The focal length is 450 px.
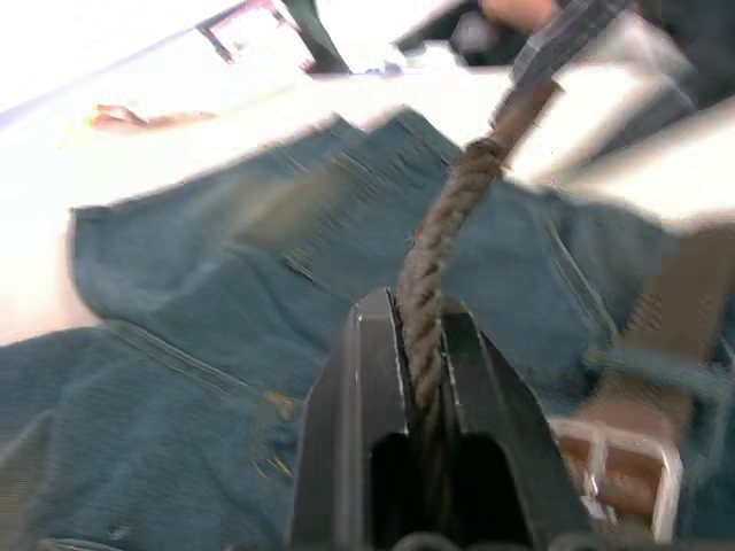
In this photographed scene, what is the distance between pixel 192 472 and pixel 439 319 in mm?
173

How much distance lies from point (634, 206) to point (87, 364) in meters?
0.346

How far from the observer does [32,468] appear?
0.206 metres

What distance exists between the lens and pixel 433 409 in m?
0.062

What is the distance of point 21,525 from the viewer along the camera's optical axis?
0.621 ft

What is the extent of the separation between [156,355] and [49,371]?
6.4 centimetres

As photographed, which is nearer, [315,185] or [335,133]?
[315,185]

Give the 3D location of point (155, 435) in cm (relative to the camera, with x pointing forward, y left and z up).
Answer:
(21.0, 10.0, -7.7)

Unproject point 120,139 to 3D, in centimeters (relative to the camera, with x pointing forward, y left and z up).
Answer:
(52.8, 29.3, 15.6)

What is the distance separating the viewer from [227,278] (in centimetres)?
27.7

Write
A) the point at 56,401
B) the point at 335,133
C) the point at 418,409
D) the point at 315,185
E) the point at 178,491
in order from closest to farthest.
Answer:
1. the point at 418,409
2. the point at 178,491
3. the point at 56,401
4. the point at 315,185
5. the point at 335,133

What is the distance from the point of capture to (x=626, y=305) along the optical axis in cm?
22.2

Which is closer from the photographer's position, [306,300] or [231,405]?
[231,405]

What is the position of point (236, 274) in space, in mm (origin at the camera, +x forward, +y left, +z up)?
(279, 82, -2)

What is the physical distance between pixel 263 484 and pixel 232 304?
0.108 meters

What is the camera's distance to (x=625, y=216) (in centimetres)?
27.5

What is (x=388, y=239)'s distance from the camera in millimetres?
300

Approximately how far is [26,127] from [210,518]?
68.4 cm

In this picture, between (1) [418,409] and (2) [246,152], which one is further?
(2) [246,152]

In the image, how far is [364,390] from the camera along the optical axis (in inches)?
2.33

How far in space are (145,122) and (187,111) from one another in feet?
0.171

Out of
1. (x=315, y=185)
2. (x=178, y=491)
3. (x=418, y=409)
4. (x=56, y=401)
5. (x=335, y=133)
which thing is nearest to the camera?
(x=418, y=409)

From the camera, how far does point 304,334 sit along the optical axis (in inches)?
9.80
